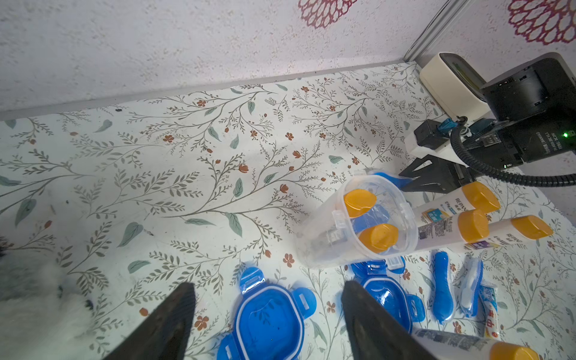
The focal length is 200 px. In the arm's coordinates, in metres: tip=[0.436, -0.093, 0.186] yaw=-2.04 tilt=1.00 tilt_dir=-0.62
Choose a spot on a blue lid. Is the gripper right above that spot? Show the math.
Blue lid: at (267, 335)
Where the gripper would land: (240, 296)
Gap right in the picture: about 0.034 m
Gap up in the picture: about -0.038 m
Picture right, in the arm's axes = (cos(yaw), sin(yaw)) = (cos(-2.04), sin(-2.04)) = (-0.452, -0.892)
Picture up, in the arm's axes = (-sin(yaw), cos(yaw)) = (0.892, -0.452)
Move = gap right * picture right + gap up * picture up = 0.034 * (-0.452, -0.892) + (-0.038) * (0.892, -0.452) = (-0.049, -0.013) m
Target = tip + move = (0.436, -0.093) + (-0.049, -0.013) = (0.387, -0.106) m
Length of the move = sqrt((-0.049)^2 + (-0.013)^2) = 0.051 m
Lined up (within 0.02 m)? 0.051 >= 0.02, so no
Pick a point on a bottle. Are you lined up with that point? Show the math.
Bottle: at (465, 228)
Where the gripper would land: (240, 296)
Gap right in the picture: about 0.268 m
Gap up in the picture: about 0.071 m
Picture right, in the arm's axes = (cos(yaw), sin(yaw)) = (cos(-2.04), sin(-2.04)) = (-0.452, -0.892)
Picture up, in the arm's axes = (-sin(yaw), cos(yaw)) = (0.892, -0.452)
Move = gap right * picture right + gap up * picture up = 0.268 * (-0.452, -0.892) + 0.071 * (0.892, -0.452) = (-0.058, -0.271) m
Target = tip + move = (0.436, -0.093) + (-0.058, -0.271) = (0.378, -0.364) m
Length of the move = sqrt((-0.058)^2 + (-0.271)^2) = 0.277 m
Lined up (within 0.02 m)? 0.277 >= 0.02, so no
